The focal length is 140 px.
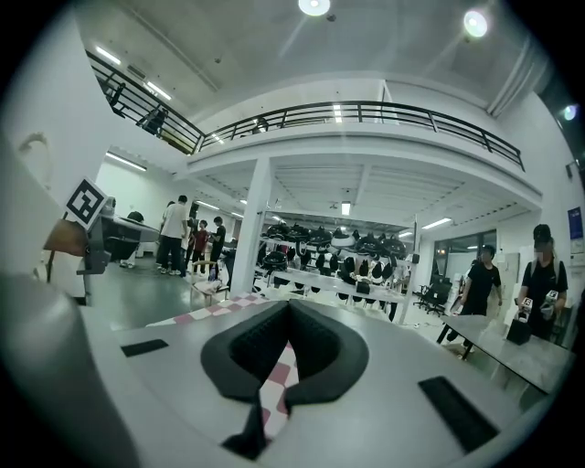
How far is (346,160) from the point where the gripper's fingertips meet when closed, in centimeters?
197.8

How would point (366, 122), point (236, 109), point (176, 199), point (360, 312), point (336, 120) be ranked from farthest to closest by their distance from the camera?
point (236, 109)
point (176, 199)
point (336, 120)
point (360, 312)
point (366, 122)

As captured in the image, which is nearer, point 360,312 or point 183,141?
point 360,312

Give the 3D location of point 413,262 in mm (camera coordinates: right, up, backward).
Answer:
(1317, -344, -1172)

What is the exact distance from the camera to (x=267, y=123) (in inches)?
96.66

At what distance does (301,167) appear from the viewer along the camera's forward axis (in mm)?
2516

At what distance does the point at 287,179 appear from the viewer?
3.145 meters

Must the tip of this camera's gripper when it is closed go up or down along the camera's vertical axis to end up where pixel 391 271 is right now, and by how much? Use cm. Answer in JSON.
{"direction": "down", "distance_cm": 54.6}

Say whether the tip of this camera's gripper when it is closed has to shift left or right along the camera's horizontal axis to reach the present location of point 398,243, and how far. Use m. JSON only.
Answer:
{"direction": "right", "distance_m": 1.263}

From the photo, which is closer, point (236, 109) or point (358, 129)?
point (358, 129)

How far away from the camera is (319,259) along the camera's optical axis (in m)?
2.114

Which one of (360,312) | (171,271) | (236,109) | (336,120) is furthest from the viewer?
(236,109)

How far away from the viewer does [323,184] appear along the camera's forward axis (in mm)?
3014

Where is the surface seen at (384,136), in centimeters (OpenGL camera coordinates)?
(118.1, 117.5, -134.3)

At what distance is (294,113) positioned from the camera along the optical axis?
213.8 centimetres

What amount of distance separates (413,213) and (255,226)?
13.822ft

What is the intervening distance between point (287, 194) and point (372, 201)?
7.754ft

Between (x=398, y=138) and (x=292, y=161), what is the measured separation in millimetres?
1486

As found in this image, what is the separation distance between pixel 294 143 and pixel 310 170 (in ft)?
2.676

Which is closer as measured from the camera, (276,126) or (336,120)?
(336,120)

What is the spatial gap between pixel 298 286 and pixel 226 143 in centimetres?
288.4

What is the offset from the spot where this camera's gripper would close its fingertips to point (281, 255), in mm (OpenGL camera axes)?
(-119, -303, -1856)

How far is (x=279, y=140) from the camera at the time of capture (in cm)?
188.3

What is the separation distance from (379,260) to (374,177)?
1.747 meters

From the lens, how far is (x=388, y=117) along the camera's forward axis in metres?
1.551

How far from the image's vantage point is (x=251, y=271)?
1852 mm

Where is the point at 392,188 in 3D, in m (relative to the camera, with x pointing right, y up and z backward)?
(2.114, 0.862, -2.419)
